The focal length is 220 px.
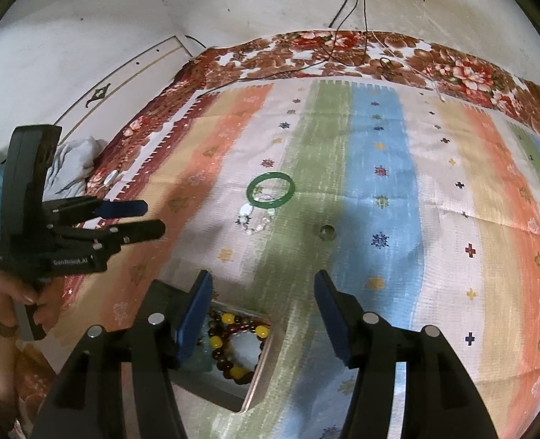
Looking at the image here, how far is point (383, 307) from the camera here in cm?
20.5

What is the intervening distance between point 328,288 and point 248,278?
178 mm

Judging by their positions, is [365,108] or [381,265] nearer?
[381,265]

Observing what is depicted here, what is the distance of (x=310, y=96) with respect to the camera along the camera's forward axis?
1.586ft

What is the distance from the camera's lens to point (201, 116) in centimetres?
55.8

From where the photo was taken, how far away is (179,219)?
1.137ft

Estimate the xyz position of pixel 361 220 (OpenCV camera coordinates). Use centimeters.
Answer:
(12.0, 0.1, 27.6)

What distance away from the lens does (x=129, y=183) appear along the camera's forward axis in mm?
459

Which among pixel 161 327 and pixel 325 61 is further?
pixel 325 61

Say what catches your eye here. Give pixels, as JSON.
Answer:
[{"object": "green bangle", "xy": [270, 188]}, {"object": "open metal box", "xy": [260, 381]}, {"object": "small dark ring", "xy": [327, 231]}]

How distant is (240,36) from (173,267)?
3.694 feet

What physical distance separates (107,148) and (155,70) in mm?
495

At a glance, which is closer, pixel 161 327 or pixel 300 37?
pixel 161 327

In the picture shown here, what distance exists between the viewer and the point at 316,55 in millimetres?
628

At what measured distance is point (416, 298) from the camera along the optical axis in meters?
0.199

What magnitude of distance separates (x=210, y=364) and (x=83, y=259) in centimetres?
18.3

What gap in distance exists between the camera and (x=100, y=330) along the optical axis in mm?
59

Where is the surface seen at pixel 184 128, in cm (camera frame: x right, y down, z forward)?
(-23.2, -25.1, 54.1)
